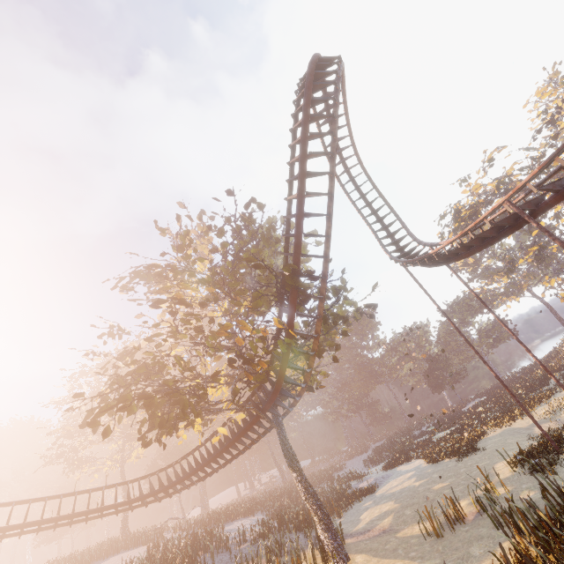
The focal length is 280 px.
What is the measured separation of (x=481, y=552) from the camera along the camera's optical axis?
30.1 feet

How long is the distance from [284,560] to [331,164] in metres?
19.5

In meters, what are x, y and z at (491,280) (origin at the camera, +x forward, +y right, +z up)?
(59.56, 44.21, 0.28)

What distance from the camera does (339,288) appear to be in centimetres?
1431

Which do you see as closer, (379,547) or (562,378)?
(379,547)

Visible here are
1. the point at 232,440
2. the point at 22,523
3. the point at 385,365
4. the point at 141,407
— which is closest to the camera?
the point at 141,407

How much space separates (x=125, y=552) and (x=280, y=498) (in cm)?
1766

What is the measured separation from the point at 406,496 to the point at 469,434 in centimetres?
1072

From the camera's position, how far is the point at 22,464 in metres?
59.1

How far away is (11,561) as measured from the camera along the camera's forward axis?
56562 millimetres

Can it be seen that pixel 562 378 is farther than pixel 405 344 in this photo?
No

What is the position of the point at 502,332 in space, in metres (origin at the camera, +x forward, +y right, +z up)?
(59.19, 46.33, -10.64)

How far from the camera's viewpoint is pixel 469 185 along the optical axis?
114 ft

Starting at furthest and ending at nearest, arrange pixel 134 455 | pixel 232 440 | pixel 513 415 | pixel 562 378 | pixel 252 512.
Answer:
pixel 134 455
pixel 252 512
pixel 562 378
pixel 513 415
pixel 232 440

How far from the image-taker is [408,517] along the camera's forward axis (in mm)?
14719

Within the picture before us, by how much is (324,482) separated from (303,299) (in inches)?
1636

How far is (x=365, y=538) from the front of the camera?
1426cm

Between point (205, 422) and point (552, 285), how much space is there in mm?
48799

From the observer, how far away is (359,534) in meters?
15.2

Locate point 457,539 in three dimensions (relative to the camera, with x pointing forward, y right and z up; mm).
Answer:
(10648, 6639, -9733)

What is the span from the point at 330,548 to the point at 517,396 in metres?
29.6

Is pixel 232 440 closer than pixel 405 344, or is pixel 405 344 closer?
pixel 232 440

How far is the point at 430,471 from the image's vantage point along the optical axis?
20.7 metres
